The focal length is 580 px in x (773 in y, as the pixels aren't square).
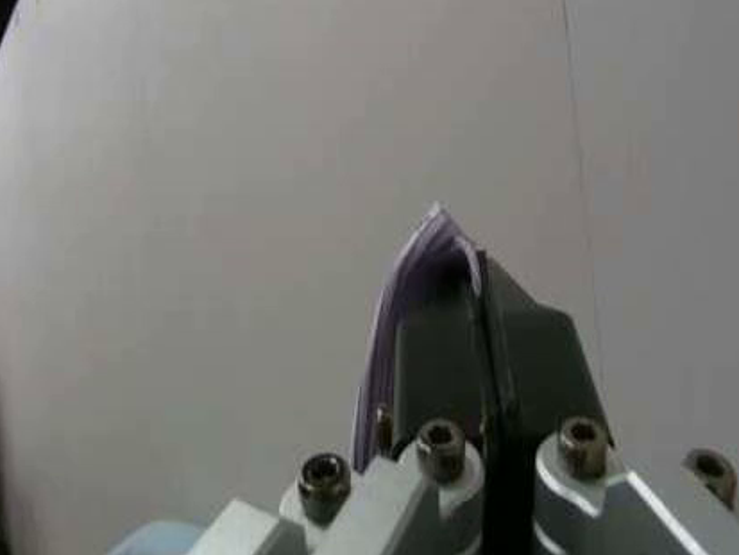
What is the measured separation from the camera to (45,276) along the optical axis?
1.962 meters

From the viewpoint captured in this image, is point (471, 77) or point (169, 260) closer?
point (471, 77)

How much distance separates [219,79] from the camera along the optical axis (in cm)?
106.2

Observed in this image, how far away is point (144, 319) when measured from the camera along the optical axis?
1.376 meters

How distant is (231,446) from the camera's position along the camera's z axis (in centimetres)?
109.3

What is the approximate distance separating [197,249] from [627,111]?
0.856 m

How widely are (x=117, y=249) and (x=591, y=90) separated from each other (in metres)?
1.252

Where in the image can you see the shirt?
[417,256]

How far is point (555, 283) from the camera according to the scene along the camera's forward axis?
572 mm

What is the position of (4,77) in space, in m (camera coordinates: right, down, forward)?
(-1.299, -0.533, 2.194)

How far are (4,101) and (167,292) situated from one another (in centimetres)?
139.6

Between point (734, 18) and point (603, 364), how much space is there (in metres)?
0.246

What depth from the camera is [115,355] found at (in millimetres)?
1527

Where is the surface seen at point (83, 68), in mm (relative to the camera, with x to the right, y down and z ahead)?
(-743, -407, 1590)

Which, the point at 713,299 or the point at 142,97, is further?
the point at 142,97

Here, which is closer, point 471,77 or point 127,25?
point 471,77

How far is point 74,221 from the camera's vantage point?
67.41 inches

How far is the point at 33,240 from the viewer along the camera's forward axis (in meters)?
2.048
